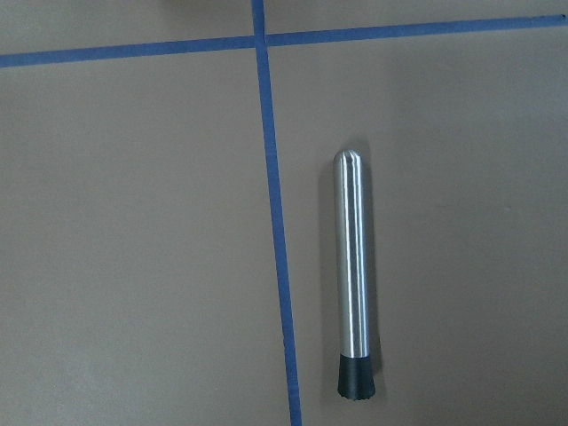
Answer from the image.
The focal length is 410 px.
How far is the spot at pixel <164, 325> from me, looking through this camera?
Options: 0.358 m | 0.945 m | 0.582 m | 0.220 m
0.358 m
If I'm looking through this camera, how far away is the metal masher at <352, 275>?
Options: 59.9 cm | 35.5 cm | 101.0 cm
35.5 cm
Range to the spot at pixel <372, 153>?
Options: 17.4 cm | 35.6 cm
35.6 cm
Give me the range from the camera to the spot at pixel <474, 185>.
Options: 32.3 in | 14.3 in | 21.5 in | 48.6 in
14.3 in
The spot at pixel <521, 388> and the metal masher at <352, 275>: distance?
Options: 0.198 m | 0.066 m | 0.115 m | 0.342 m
0.198 m
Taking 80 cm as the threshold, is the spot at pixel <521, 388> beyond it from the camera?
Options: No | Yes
No
